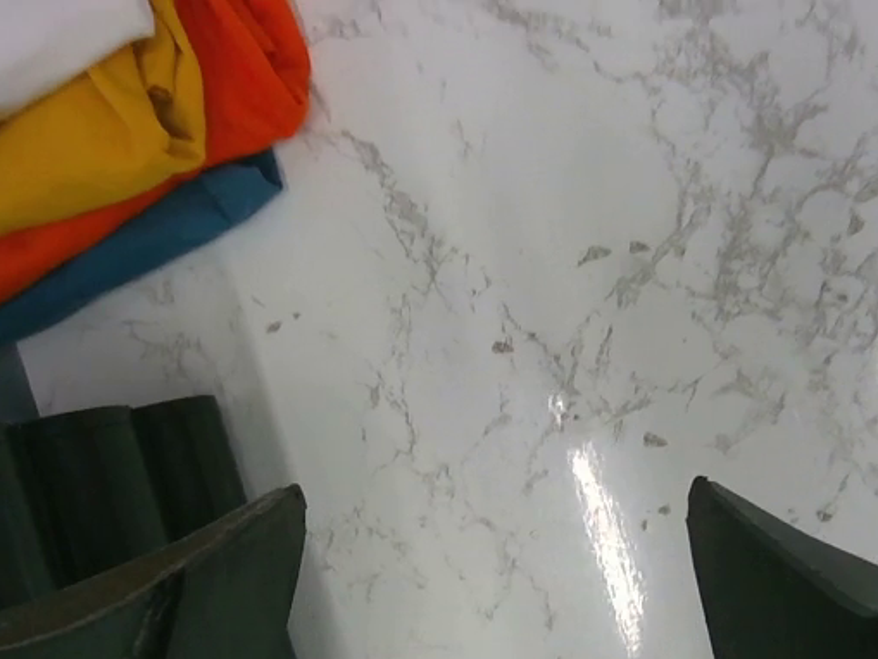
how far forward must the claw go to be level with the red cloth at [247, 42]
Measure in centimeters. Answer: 25.5
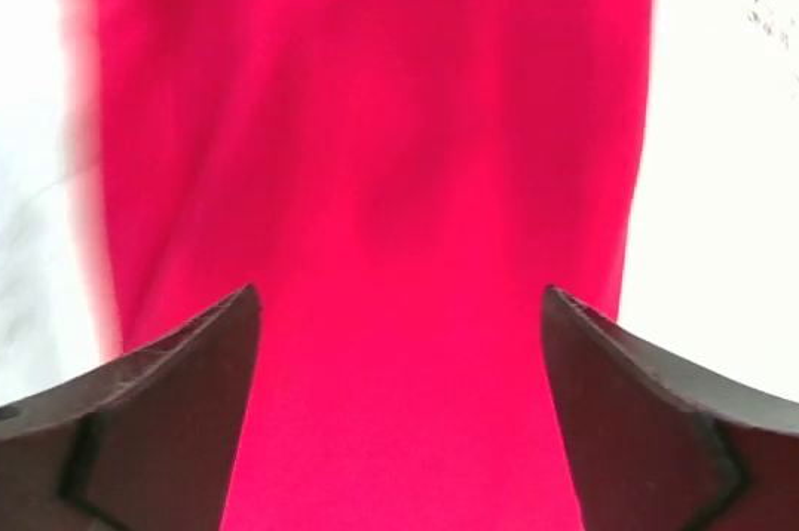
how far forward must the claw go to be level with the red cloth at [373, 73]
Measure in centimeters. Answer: 9.4
